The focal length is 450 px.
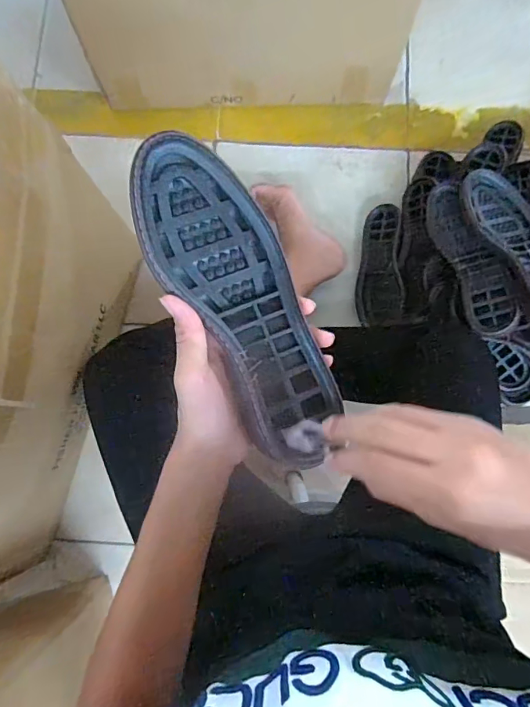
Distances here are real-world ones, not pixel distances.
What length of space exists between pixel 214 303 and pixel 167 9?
2.036 ft

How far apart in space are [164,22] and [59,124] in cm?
33.4

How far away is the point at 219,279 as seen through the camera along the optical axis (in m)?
0.336

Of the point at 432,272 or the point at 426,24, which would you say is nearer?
the point at 432,272

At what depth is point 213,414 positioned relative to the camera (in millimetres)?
317

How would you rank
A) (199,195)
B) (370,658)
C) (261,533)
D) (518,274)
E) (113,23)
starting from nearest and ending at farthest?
(370,658)
(199,195)
(261,533)
(518,274)
(113,23)

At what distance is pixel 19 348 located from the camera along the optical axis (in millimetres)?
447

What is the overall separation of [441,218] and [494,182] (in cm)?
8.8

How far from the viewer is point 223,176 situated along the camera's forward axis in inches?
12.67

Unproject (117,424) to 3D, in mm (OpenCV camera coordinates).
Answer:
(-201, 96, 610)

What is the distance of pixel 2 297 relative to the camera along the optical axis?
400 mm

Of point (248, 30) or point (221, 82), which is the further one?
point (221, 82)

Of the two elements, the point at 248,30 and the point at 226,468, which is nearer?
the point at 226,468

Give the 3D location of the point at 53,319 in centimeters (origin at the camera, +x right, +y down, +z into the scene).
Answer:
(-24.9, -4.0, 52.5)

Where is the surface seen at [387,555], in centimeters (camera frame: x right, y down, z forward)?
(11.5, 19.0, 42.8)

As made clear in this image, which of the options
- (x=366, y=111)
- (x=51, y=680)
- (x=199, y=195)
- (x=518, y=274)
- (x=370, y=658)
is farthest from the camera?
(x=366, y=111)

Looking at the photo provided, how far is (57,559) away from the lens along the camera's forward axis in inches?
31.62

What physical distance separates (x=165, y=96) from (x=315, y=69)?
0.292m

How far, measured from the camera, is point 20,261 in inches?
16.76

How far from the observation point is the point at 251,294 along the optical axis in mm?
346

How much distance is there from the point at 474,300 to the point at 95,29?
2.474 ft

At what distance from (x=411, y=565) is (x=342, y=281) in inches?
22.12

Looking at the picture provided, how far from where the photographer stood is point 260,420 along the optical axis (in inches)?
12.78
